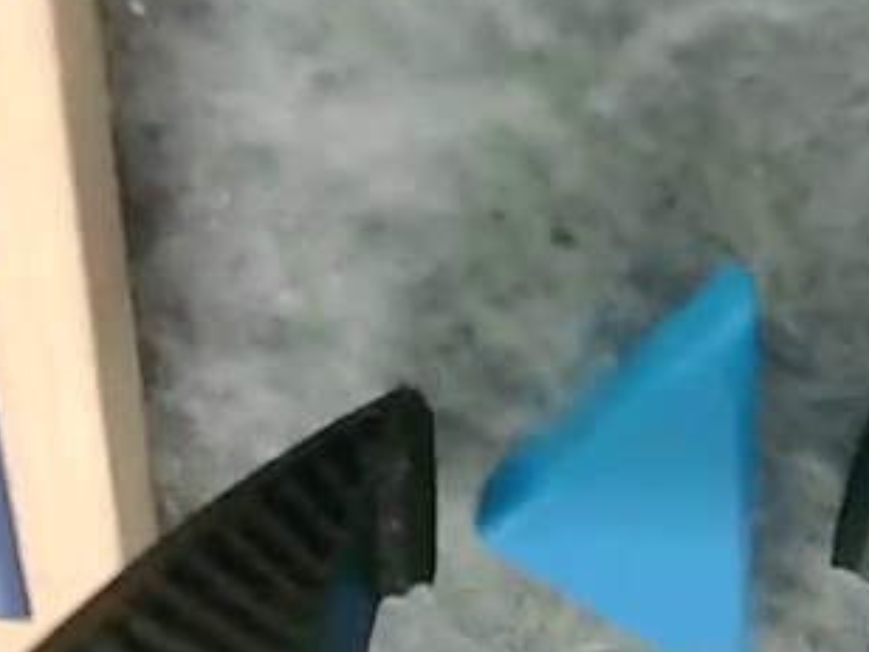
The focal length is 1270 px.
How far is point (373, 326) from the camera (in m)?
0.118
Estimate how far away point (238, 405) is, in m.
0.124
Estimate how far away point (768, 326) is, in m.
0.114
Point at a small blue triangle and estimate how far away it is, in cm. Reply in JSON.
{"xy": [653, 469], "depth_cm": 11.5}
